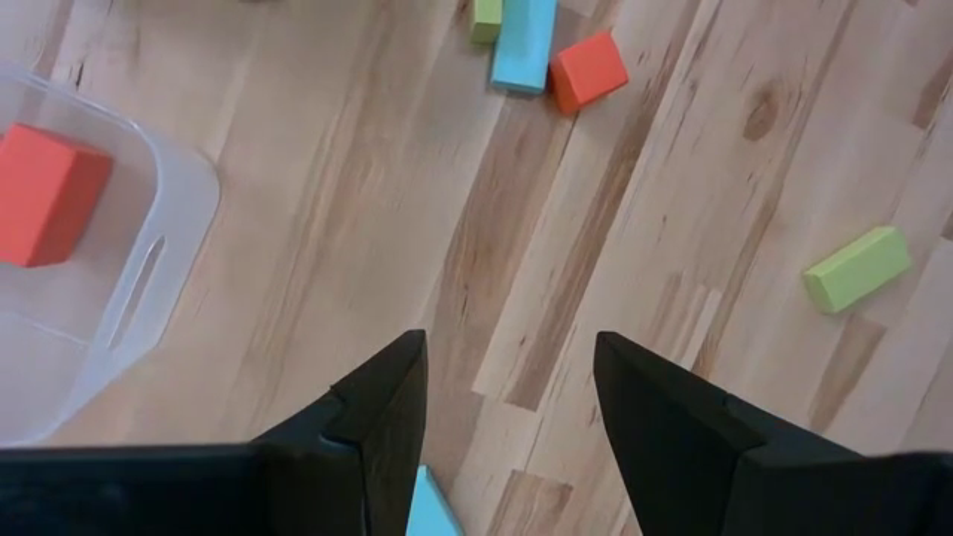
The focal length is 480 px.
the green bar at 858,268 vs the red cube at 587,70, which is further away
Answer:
The green bar
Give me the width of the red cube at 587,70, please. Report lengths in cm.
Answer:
~3.9 cm
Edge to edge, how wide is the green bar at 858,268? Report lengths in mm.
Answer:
~33 mm
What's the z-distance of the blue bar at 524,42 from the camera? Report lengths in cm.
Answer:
~26.1 cm
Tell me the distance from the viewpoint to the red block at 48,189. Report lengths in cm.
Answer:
~22.1 cm
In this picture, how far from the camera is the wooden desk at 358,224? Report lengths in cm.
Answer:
~27.5 cm
